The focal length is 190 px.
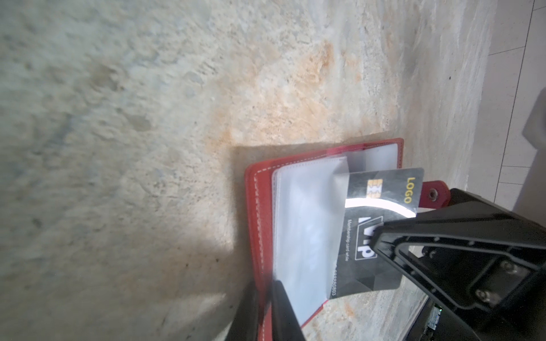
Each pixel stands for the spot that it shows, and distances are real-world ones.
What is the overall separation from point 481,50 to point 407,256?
1.546 ft

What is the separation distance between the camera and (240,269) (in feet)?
0.29

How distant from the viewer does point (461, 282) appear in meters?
0.12

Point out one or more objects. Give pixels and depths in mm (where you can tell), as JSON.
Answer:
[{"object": "clear sleeve", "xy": [307, 221]}, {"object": "open red card holder", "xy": [260, 221], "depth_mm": 85}, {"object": "black credit card", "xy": [384, 189], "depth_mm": 117}]

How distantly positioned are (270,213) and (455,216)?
0.400 ft

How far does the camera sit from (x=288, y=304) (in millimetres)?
76

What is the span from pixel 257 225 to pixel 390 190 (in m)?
0.09

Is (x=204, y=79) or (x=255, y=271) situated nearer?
(x=204, y=79)

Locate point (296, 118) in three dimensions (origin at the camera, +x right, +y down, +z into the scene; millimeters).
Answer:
(17, -29, 96)

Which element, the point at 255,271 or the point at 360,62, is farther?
the point at 360,62

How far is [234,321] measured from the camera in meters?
0.07

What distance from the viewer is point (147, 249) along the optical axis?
6.3 centimetres

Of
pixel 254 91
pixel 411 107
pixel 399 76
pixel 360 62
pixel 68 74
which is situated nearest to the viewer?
pixel 68 74

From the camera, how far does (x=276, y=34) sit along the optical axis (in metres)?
0.08

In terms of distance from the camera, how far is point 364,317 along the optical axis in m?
0.19

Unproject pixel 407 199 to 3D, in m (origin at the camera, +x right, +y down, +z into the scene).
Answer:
(0.092, 0.011, 0.121)

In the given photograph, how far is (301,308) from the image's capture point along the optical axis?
0.365 ft

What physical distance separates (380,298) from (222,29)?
26.1 centimetres
